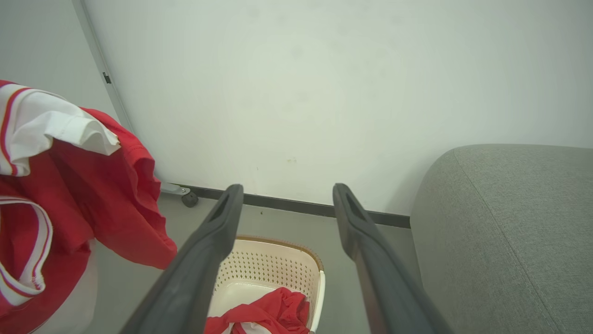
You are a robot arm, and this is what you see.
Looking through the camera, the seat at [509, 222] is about 0.289 m away.
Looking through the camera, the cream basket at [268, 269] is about 0.578 m away.
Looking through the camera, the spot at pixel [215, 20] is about 0.571 m away.
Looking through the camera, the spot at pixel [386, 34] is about 0.481 m away.
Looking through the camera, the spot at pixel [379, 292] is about 0.063 m away.
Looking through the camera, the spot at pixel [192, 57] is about 0.646 m away.
